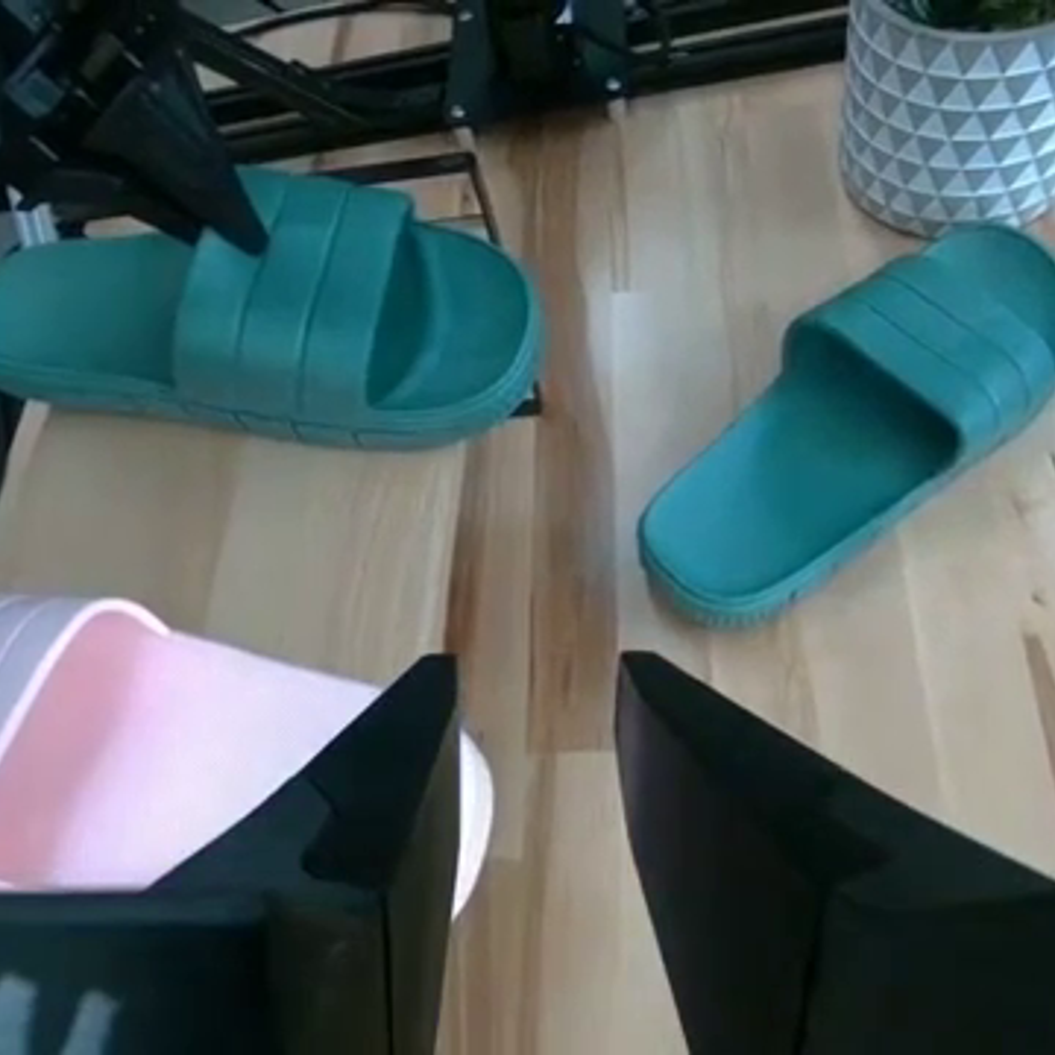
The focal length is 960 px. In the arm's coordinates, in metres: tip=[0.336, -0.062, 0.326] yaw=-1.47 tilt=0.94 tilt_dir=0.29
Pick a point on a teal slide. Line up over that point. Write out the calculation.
Teal slide: pixel (247, 309)
Where the gripper would land: (679, 1003)
Offset right in the image ≈ -0.122 m
Offset up in the image ≈ 0.214 m
Image right, in the arm's axes = (cos(yaw), sin(yaw)) = (cos(-1.47), sin(-1.47)) = (0.101, -0.995)
Image up, in the arm's axes = (-sin(yaw), cos(yaw)) = (0.995, 0.101)
Move = offset right × image right + offset up × image up = -0.122 × (0.101, -0.995) + 0.214 × (0.995, 0.101) = (0.201, 0.143) m
Goal = tip + move = (0.336, -0.062) + (0.201, 0.143) = (0.537, 0.081) m
Length of the move = √(0.201² + 0.143²) = 0.247 m
Lined up already (within 0.02 m)? 0.247 ≥ 0.02, so no
